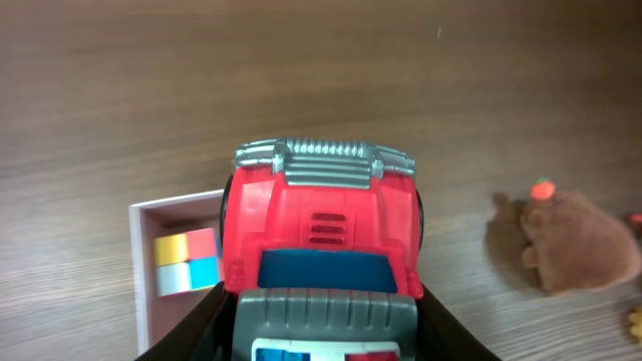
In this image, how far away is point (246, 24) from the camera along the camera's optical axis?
43.7 centimetres

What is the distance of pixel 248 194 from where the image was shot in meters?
0.09

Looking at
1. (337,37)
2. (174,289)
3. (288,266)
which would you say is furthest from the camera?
(337,37)

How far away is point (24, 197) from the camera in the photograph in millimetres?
324

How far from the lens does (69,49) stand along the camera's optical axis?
384 mm

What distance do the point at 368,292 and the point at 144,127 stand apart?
373 millimetres

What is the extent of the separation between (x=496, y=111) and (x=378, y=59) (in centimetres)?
18.2

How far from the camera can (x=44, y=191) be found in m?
0.33

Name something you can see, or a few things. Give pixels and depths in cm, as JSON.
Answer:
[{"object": "coloured block", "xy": [187, 261], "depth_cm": 28.1}, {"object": "red toy truck", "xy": [321, 231], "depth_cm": 8.2}]

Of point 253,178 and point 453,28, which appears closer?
point 253,178

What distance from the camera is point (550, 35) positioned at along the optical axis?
528 mm

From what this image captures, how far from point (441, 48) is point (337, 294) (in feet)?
1.63

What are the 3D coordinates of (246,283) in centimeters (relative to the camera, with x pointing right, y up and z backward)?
(-1.7, -2.3, -7.5)

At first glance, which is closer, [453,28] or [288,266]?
[288,266]

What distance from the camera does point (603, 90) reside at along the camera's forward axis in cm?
50.7

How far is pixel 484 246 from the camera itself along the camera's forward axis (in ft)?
1.27

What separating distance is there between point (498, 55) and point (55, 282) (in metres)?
0.62

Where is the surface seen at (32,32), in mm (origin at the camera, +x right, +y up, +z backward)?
(-344, 177, -384)
